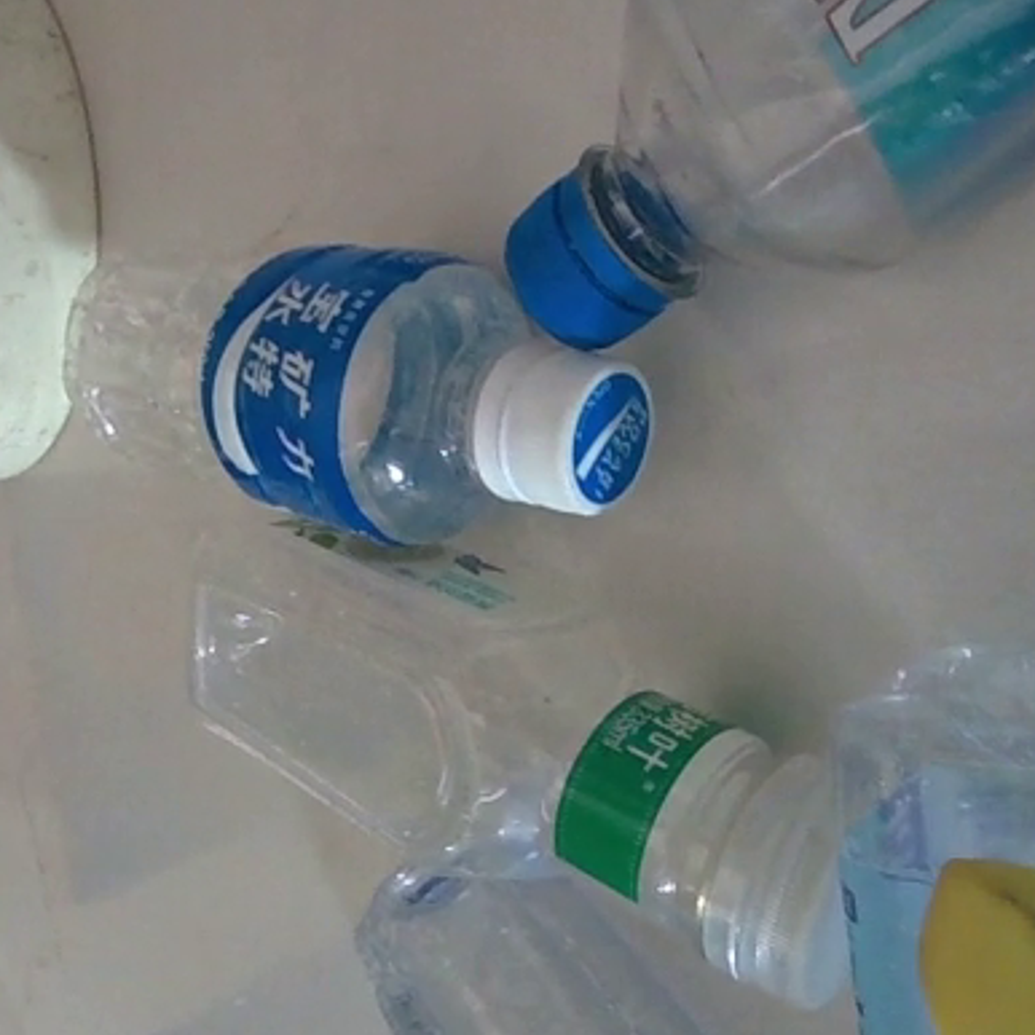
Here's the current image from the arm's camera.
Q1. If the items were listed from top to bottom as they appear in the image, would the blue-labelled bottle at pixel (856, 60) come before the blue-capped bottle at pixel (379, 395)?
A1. yes

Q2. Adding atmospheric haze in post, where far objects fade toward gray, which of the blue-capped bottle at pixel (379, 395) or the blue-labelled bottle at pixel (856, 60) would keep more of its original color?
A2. the blue-labelled bottle

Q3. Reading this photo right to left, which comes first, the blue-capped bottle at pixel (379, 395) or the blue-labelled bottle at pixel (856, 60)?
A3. the blue-labelled bottle

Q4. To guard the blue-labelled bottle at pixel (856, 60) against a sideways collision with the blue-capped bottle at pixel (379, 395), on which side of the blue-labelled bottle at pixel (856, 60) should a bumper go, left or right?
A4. left

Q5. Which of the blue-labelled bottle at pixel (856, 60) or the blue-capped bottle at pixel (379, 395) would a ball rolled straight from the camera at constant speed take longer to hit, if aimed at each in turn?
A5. the blue-capped bottle

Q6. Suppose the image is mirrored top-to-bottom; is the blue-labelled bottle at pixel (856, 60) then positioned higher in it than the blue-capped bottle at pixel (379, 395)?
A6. no

